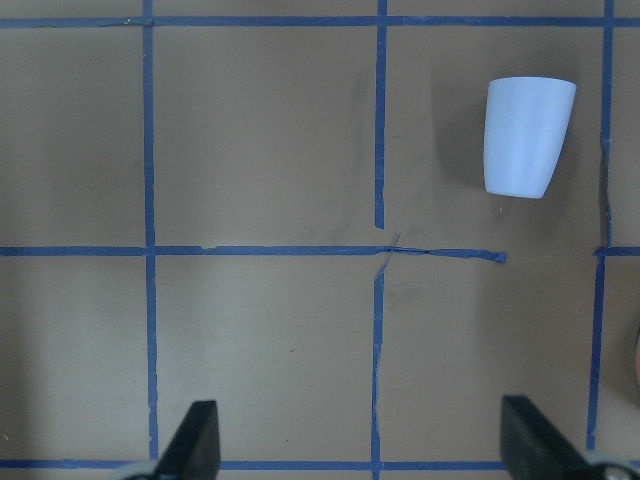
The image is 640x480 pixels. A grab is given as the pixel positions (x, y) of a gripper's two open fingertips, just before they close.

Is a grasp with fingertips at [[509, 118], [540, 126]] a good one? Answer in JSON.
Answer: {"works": false, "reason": "too_narrow"}

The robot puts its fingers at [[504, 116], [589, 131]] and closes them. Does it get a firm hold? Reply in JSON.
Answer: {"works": false, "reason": "finger_hits_object"}

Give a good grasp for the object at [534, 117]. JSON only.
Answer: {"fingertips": [[475, 136], [565, 148]]}

